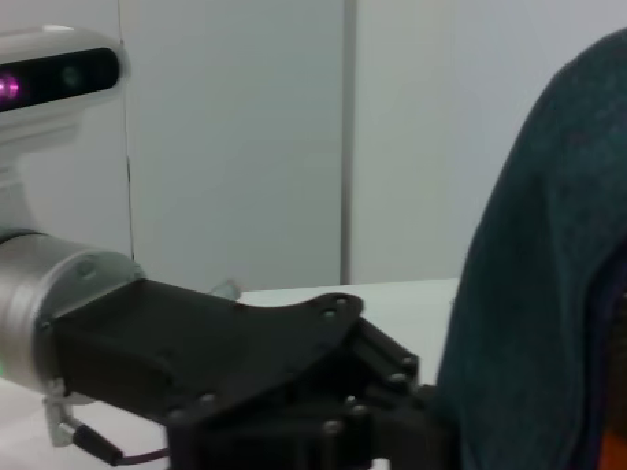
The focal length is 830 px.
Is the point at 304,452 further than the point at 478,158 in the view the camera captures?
No

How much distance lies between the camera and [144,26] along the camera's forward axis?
1.231 meters

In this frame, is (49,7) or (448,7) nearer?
(448,7)

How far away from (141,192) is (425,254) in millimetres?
493

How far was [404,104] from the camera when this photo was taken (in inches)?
43.39

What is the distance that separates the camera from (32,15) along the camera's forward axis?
1.201m

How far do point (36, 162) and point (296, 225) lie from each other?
0.424 m

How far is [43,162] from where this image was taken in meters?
1.285

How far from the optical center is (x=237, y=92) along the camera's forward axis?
1.283 metres

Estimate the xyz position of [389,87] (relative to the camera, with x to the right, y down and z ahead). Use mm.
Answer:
(105, -204, 1142)

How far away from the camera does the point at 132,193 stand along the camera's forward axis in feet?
4.355

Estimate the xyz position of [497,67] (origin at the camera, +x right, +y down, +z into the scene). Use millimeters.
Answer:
(191, -173, 862)

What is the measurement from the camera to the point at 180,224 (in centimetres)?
135.5

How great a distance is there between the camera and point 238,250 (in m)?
1.386

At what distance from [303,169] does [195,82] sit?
8.74 inches

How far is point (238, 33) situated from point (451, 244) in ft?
1.605

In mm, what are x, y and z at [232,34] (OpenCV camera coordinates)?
(-124, -304, 1255)

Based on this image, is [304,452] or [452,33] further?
[452,33]

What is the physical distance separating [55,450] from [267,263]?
936 millimetres

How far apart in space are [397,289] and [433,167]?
28.7 centimetres

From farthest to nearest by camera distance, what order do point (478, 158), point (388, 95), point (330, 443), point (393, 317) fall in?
point (388, 95)
point (478, 158)
point (393, 317)
point (330, 443)

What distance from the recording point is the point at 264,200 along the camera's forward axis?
135.6cm

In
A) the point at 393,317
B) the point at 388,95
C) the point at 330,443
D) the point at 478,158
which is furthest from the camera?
the point at 388,95
